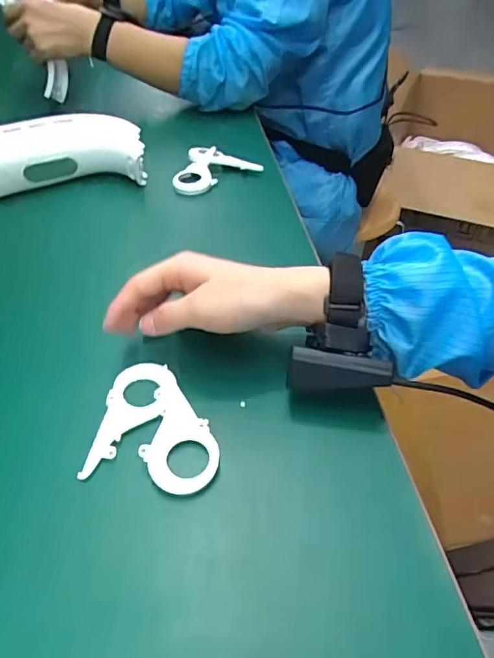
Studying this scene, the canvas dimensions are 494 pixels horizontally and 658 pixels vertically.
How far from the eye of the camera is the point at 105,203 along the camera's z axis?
1.973ft

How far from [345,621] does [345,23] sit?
32.54 inches

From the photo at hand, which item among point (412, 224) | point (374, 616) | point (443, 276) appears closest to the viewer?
point (443, 276)

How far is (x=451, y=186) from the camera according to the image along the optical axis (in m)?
1.274

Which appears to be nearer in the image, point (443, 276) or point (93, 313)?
point (443, 276)

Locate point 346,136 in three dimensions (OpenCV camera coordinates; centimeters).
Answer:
(18.5, -35.8, 92.0)

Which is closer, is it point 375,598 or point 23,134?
point 375,598

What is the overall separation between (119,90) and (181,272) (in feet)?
1.665

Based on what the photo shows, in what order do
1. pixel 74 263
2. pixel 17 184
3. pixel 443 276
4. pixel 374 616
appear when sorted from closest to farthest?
pixel 443 276, pixel 374 616, pixel 17 184, pixel 74 263

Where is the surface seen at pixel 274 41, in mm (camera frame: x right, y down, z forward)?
(37, -384, 662)

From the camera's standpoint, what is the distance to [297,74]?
766 millimetres

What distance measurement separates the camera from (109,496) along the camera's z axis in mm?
472

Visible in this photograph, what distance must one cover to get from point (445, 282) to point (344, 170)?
2.450ft

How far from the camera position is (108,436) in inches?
13.10

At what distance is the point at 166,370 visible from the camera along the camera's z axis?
0.372m

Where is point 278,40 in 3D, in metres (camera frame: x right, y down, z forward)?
(0.042, -0.386, 0.663)

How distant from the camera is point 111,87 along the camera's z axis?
2.371 ft

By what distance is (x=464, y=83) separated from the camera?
5.300 feet

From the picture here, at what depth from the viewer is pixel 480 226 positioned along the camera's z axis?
1.335 meters

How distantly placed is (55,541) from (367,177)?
0.936m

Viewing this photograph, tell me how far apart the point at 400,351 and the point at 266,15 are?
1.640 ft

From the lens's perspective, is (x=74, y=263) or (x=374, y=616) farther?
(x=74, y=263)

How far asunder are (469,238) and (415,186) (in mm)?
278
